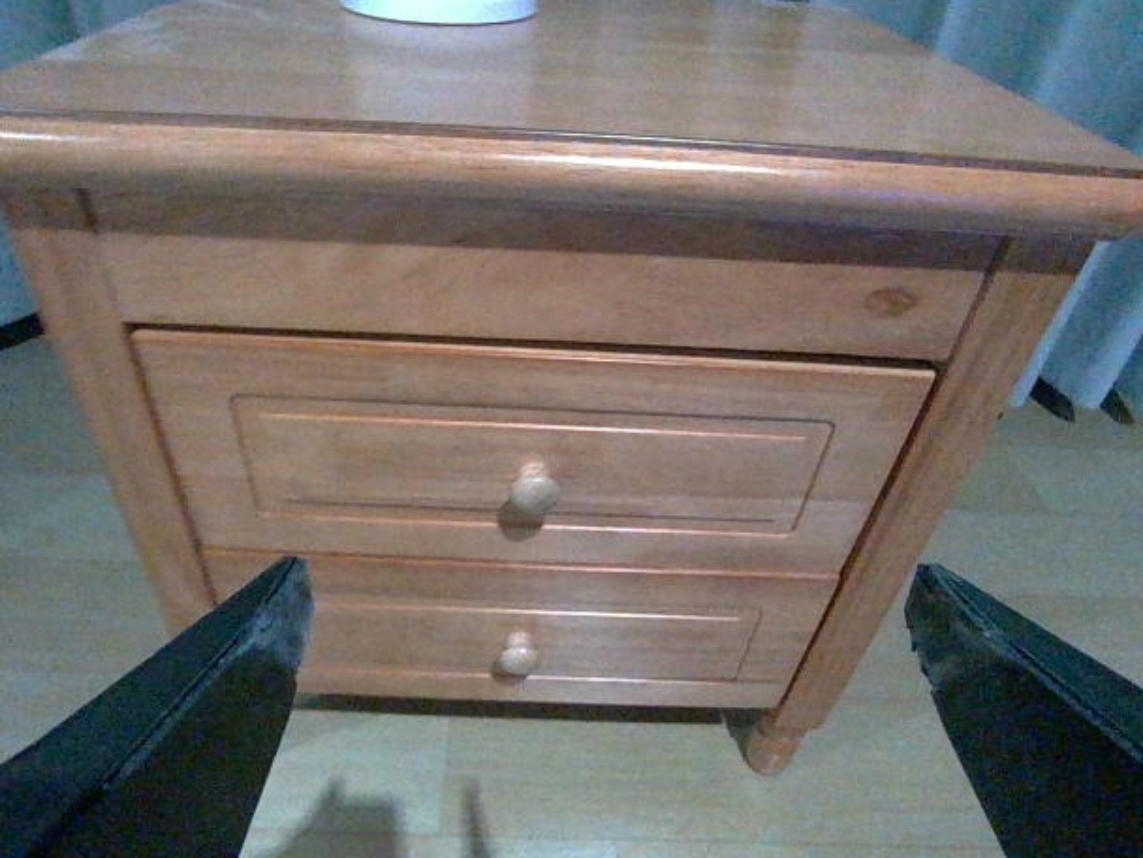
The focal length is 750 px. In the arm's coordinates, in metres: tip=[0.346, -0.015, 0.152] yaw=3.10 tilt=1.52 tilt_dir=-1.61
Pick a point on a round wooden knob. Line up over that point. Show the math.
Round wooden knob: pixel (536, 492)
Going straight down, the gripper lands: below the image
Gap right in the image ≈ -0.001 m
Gap up in the image ≈ 0.226 m
Image right, in the arm's axes = (cos(yaw), sin(yaw)) = (cos(3.10), sin(3.10)) = (-0.999, 0.042)
Image up, in the arm's axes = (-sin(yaw), cos(yaw)) = (-0.042, -0.999)
Move = gap right × image right + gap up × image up = -0.001 × (-0.999, 0.042) + 0.226 × (-0.042, -0.999) = (-0.008, -0.226) m
New position = tip + move = (0.346, -0.015) + (-0.008, -0.226) = (0.338, -0.241) m
Distance to move = √((-0.008)² + (-0.226)²) = 0.226 m
Already lined up (within 0.02 m)? 0.226 ≥ 0.02, so no
